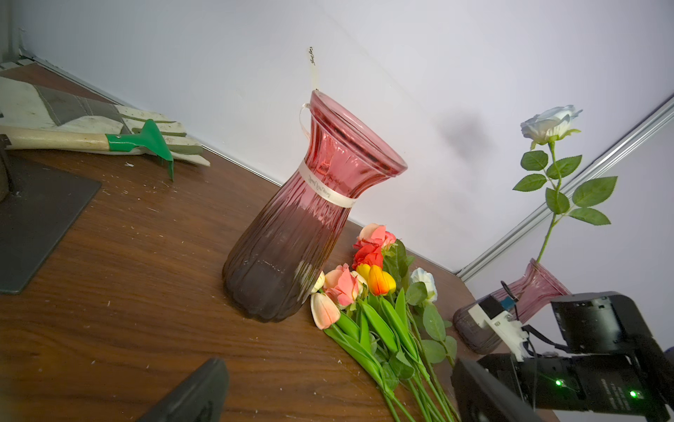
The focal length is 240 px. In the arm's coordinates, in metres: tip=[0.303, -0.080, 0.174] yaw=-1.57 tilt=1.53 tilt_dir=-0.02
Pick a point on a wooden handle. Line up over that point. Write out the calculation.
Wooden handle: pixel (61, 139)
Where the gripper would land: below the picture
Error right in the picture ≈ -0.274 m
Error up in the picture ≈ 0.212 m
Picture right, in the arm's axes = (cos(yaw), sin(yaw)) = (cos(-1.57), sin(-1.57)) = (0.001, -1.000)
Picture up, in the arm's axes = (-sin(yaw), cos(yaw)) = (1.000, 0.001)
Move = error right × picture right + error up × picture up = -0.274 × (0.001, -1.000) + 0.212 × (1.000, 0.001) = (0.212, 0.274) m
Target = tip + move = (0.303, -0.080) + (0.212, 0.274) = (0.515, 0.194) m
Distance to move = √(0.212² + 0.274²) = 0.346 m
Lined up before the move (within 0.02 m)? 0.346 ≥ 0.02, so no
